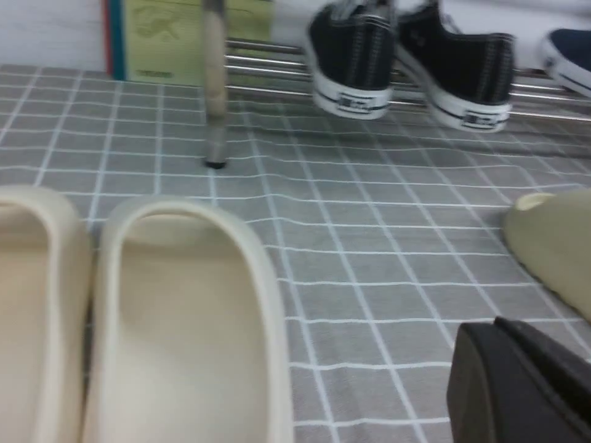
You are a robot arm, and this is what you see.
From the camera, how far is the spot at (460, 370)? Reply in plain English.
Its depth is about 4.4 inches.
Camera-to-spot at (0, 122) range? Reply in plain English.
It's roughly 21.3 inches from the lens.
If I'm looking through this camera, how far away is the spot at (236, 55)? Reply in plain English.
Close to 25.1 inches.
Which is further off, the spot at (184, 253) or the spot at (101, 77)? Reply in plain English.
The spot at (101, 77).
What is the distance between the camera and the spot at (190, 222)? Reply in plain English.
I'd say 12.3 inches.
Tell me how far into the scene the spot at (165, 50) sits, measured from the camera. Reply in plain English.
Roughly 26.2 inches from the viewpoint.
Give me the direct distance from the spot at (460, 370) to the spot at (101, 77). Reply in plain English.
Close to 26.3 inches.
